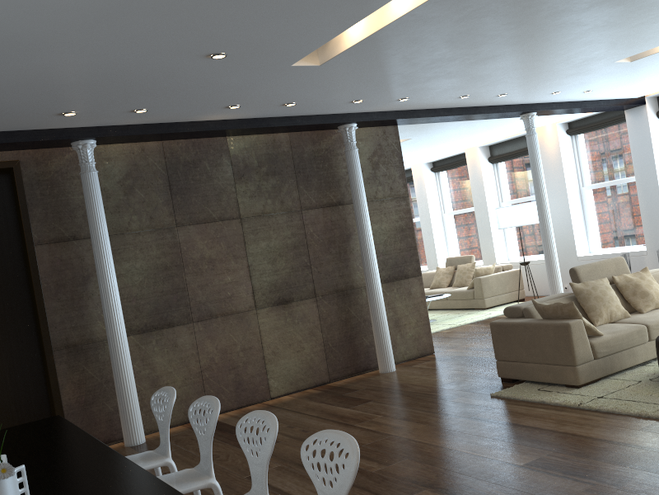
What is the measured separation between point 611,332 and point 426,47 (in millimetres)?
2988

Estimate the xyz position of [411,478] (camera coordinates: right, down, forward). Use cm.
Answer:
(53, 148, 465)

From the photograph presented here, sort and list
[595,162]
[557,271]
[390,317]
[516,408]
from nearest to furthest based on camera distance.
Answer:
[516,408], [390,317], [557,271], [595,162]

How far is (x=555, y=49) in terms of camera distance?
6.64 m

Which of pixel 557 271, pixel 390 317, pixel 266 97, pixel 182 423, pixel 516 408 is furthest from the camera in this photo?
pixel 557 271

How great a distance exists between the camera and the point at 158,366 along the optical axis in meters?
7.42

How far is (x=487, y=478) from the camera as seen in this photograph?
14.5ft

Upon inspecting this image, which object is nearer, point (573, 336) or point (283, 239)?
point (573, 336)

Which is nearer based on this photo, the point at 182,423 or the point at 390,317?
the point at 182,423

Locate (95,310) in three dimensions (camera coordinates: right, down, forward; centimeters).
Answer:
(-226, 61, 717)

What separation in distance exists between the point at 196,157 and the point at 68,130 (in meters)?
1.42

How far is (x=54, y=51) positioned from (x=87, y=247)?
2.95m

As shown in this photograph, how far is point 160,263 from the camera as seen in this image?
24.7ft

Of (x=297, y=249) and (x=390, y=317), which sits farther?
(x=390, y=317)

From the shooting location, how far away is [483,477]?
4.43 m

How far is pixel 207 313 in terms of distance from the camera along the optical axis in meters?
7.72

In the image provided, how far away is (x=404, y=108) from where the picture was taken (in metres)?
8.55

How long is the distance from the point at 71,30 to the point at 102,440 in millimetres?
4268

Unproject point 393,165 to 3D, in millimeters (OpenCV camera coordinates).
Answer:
(793, -1016, 9042)

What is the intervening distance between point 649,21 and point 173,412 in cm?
577

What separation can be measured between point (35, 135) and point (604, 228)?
9298 mm

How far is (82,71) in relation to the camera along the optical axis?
5066mm

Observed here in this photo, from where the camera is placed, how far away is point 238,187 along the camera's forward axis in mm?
8007
